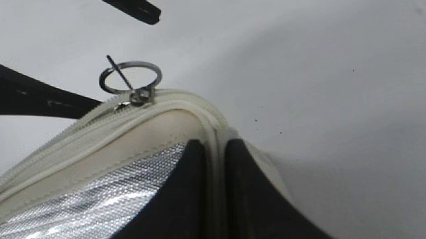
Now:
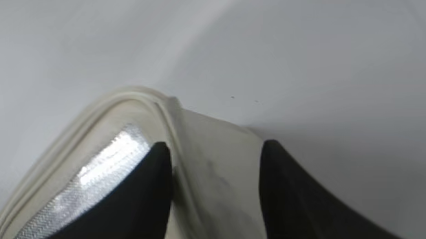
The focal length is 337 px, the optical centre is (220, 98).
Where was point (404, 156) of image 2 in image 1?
[415, 218]
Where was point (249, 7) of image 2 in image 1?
[291, 20]
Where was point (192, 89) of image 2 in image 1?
[207, 86]
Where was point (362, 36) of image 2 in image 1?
[403, 85]
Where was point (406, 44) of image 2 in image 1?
out of view
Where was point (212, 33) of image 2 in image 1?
[244, 35]
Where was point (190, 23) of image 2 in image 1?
[223, 17]
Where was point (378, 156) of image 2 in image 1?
[389, 211]
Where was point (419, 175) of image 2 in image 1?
out of view
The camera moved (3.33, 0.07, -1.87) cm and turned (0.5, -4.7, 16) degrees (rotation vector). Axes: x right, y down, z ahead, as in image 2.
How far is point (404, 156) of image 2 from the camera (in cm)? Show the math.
Same point in image 1: (415, 218)
Lens distortion: small
With the camera's turn undone = (415, 218) rotated by (-0.5, 4.7, -16) degrees = (482, 162)
Disparity in x = 482 − 404 = 78 px
Pixels from centre = 482 − 220 = 262 px
Depth = (focal length × move right − pixels from centre × move ahead) ÷ disparity = (337 × 3.33 − 262 × (-1.87)) ÷ 78 = (1122.21 − (-489.94)) ÷ 78 = 1612.15 ÷ 78 = 20.7 cm
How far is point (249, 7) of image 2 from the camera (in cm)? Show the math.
Same point in image 1: (291, 20)
Lens distortion: small
With the camera's turn undone = (291, 20) rotated by (-0.5, 4.7, -16) degrees = (295, 1)
Disparity in x = 295 − 249 = 46 px
Pixels from centre = 295 − 220 = 75 px
Depth = (focal length × move right − pixels from centre × move ahead) ÷ disparity = (337 × 3.33 − 75 × (-1.87)) ÷ 46 = (1122.21 − (-140.25)) ÷ 46 = 1262.46 ÷ 46 = 27.4 cm
